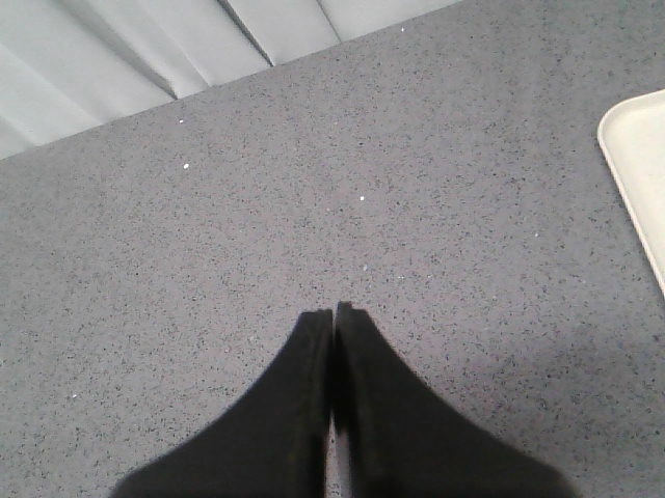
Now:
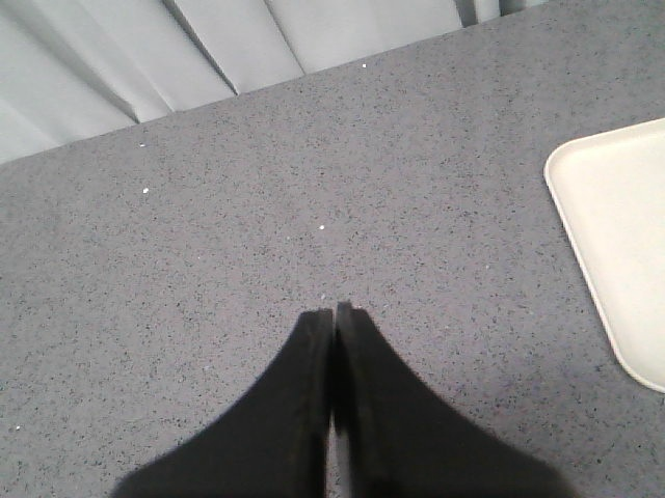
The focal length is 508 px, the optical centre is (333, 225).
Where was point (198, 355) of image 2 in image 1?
[243, 326]
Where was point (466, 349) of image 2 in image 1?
[514, 319]
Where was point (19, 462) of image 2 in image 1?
[76, 428]
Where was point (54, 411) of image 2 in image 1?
[108, 380]
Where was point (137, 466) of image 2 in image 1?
[188, 433]
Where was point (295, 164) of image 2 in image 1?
[333, 135]
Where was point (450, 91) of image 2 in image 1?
[494, 53]
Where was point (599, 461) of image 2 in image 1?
[657, 432]
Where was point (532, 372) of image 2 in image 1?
[585, 342]
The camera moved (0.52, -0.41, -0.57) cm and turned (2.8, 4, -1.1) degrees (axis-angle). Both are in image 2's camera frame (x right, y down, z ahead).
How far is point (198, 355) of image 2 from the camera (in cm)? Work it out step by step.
In image 1: (243, 326)
Lens distortion: small
With the camera's turn undone = (243, 326) rotated by (-2.8, -4, 1.1) degrees = (202, 352)
Shift in x = 202 - 198 = 4 px, too small to triangulate
Depth by eye ≈ 46.3 cm
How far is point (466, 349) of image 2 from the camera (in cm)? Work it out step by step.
In image 1: (514, 319)
Lens distortion: small
With the camera's turn undone = (514, 319) rotated by (-2.8, -4, 1.1) degrees = (475, 346)
Shift in x = 475 - 466 = 9 px, too small to triangulate
Depth by eye ≈ 39.5 cm
